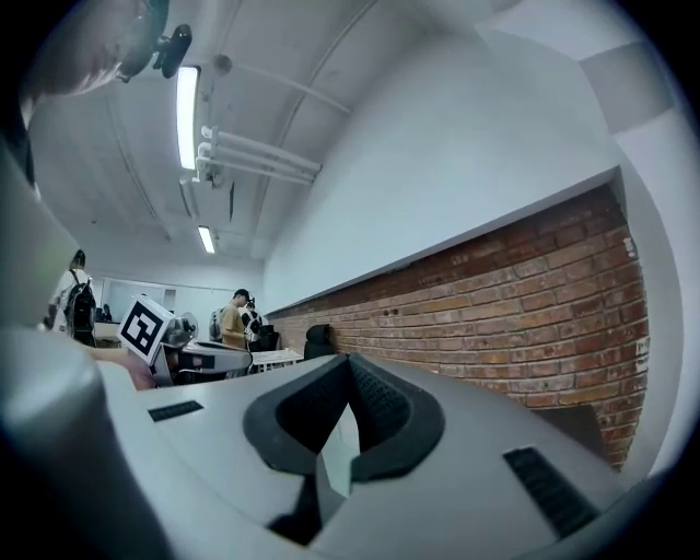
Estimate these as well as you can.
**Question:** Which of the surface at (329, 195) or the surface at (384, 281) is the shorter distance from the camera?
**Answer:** the surface at (384, 281)

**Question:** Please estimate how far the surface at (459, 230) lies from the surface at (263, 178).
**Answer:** about 2.72 meters

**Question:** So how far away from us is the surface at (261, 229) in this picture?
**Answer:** about 3.22 meters

